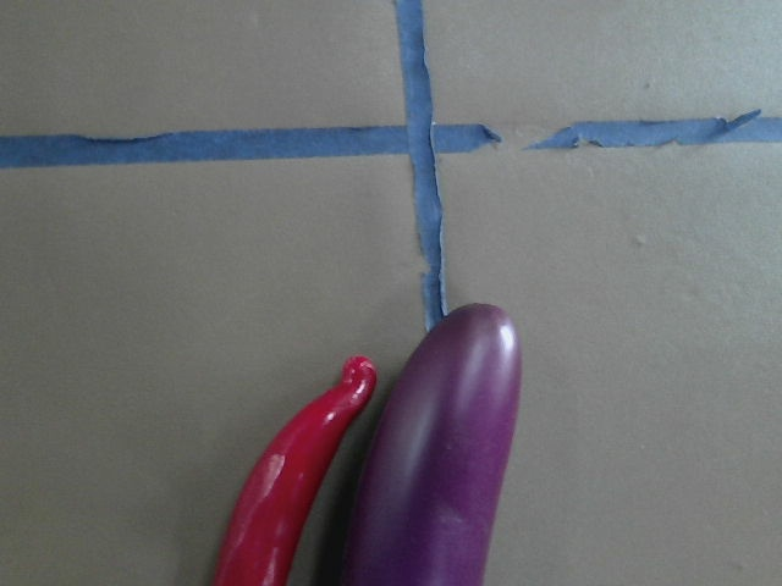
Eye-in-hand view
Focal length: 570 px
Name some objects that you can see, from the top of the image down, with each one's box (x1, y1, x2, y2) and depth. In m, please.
1. blue tape: [396, 0, 447, 330], 0.202 m
2. blue tape: [527, 110, 782, 150], 0.228 m
3. blue tape: [0, 125, 497, 168], 0.189 m
4. purple eggplant: [343, 304, 521, 586], 0.154 m
5. red chili pepper: [214, 356, 376, 586], 0.163 m

